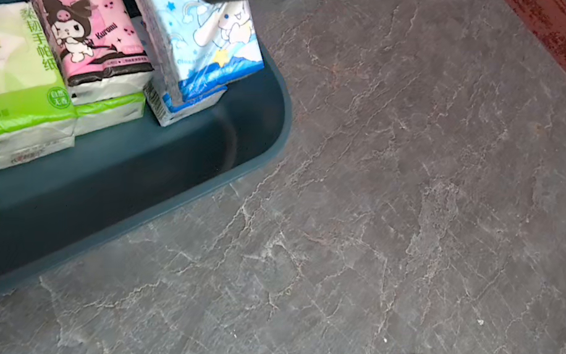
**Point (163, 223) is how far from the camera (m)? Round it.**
0.26

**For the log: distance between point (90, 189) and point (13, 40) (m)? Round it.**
0.09

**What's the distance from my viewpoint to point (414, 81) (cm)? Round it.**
46

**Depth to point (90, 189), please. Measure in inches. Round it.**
10

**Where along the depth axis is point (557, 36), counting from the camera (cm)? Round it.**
67

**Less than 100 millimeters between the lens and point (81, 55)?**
No.

